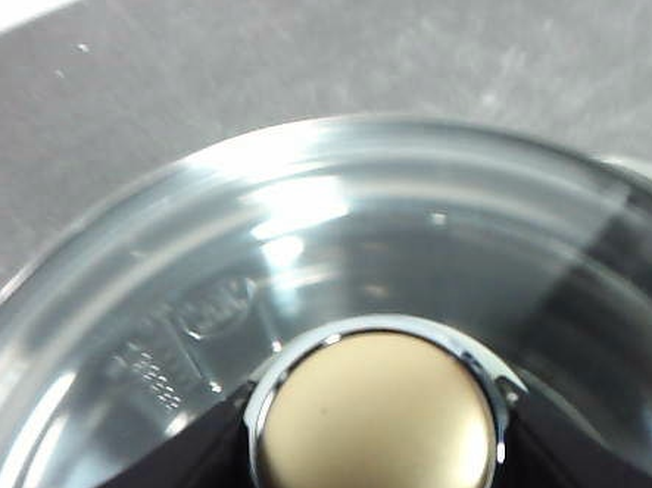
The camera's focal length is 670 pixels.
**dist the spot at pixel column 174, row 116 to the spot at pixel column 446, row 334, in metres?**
Around 0.381m, point to point.

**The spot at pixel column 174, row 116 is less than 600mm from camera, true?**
Yes.

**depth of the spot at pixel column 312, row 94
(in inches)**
It's 18.1in away.

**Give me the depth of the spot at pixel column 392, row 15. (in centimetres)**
Approximately 49.9cm.

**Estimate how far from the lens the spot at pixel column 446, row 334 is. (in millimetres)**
109mm.

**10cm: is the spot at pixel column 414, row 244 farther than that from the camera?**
Yes.

